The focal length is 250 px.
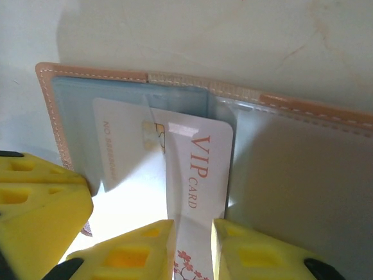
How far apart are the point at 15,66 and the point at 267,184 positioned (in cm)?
13.3

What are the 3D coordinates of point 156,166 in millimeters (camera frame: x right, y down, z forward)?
(-11, 10, 95)

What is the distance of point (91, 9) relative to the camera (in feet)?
0.30

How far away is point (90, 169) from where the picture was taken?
116 mm

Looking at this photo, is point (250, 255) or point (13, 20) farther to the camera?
point (13, 20)

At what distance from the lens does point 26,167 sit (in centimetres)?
11.7

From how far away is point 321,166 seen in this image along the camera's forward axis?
2.87 inches

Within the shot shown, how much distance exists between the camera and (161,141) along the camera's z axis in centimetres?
8.9

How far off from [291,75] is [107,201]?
0.315 ft

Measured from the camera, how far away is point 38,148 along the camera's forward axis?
152 mm

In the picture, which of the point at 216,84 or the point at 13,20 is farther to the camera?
the point at 13,20

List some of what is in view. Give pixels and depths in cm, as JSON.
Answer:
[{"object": "white credit card", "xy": [201, 161], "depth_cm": 8.5}]

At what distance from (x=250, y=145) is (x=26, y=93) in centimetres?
12.1

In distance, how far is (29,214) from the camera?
0.08 meters

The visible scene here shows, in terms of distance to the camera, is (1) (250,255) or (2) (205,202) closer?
(1) (250,255)

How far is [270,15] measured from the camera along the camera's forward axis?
66 mm

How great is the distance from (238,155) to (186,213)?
0.03 metres

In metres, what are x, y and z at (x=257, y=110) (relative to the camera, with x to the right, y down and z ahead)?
(0.021, -0.009, 0.075)
